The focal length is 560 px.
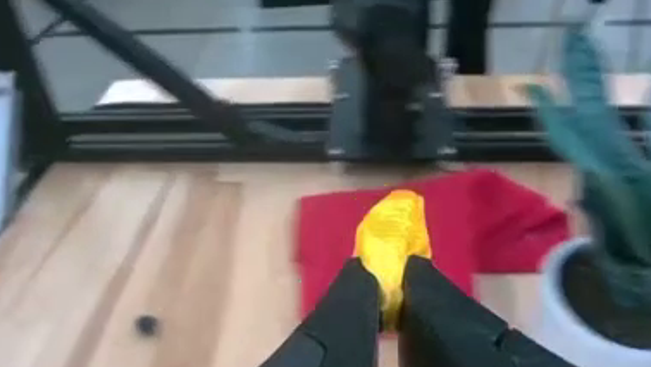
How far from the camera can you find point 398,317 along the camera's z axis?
0.300ft

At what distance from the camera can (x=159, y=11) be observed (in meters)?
3.243

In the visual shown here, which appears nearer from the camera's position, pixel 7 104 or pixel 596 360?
pixel 596 360

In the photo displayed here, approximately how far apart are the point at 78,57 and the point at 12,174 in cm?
257.2

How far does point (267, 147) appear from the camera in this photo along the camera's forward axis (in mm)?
577

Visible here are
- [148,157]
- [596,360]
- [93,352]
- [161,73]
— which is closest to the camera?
[596,360]

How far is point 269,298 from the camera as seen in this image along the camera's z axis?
440 mm

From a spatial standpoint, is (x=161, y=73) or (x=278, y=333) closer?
(x=278, y=333)

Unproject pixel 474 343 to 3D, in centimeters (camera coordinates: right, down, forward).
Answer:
(1.9, 2.0, 6.9)

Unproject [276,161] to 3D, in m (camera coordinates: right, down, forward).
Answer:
(-0.051, -0.023, 0.580)

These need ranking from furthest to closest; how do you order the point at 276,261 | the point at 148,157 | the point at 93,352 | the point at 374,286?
1. the point at 148,157
2. the point at 276,261
3. the point at 93,352
4. the point at 374,286

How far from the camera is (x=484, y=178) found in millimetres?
470

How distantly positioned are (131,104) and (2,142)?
0.540 ft

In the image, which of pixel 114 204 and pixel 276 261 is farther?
pixel 114 204

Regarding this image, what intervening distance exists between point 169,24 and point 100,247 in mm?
2815

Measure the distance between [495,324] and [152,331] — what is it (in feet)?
1.278

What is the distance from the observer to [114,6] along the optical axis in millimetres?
3334

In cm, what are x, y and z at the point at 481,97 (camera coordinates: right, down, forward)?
(17.9, -9.9, 64.0)

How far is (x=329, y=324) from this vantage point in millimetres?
76

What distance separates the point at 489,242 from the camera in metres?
0.458

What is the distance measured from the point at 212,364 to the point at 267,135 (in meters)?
0.253

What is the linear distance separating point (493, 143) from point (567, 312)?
26.1cm

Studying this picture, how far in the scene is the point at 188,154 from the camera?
58.8 cm
